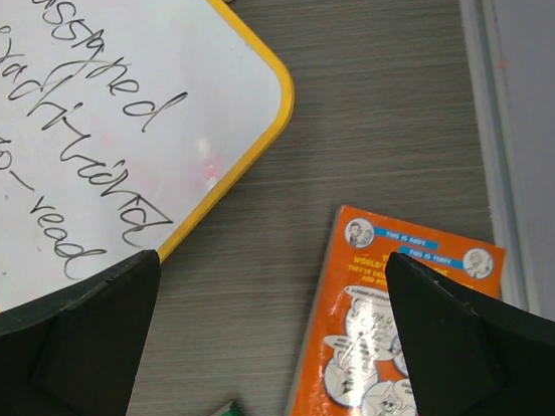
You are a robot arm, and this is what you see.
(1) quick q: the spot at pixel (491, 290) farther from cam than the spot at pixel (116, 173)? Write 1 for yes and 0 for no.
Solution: 1
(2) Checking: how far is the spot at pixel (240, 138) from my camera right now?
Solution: It's roughly 20.9 centimetres from the lens.
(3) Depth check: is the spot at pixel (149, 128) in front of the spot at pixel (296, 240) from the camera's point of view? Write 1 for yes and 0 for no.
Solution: 1
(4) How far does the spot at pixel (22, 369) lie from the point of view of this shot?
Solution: That's 7.1 centimetres.
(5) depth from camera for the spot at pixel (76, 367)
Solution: About 9.0 centimetres from the camera.
